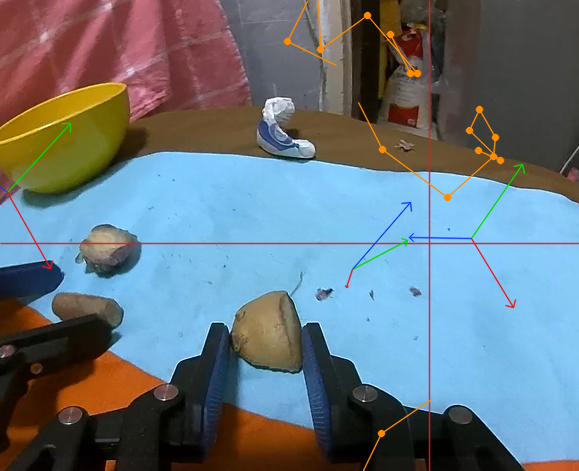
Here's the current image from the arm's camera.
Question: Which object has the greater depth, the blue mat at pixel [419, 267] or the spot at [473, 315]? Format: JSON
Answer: {"answer": "blue mat at pixel [419, 267]"}

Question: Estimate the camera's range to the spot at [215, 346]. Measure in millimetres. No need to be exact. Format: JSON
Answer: {"answer_mm": 98}

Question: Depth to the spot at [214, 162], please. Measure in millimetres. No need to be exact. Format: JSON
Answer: {"answer_mm": 208}

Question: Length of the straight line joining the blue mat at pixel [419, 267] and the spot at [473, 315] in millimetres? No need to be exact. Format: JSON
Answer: {"answer_mm": 36}

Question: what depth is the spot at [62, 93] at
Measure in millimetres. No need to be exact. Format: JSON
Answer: {"answer_mm": 272}

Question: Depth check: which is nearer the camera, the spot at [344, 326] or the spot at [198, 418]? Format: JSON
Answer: {"answer": "spot at [198, 418]"}

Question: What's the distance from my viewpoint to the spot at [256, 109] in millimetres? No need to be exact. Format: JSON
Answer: {"answer_mm": 269}

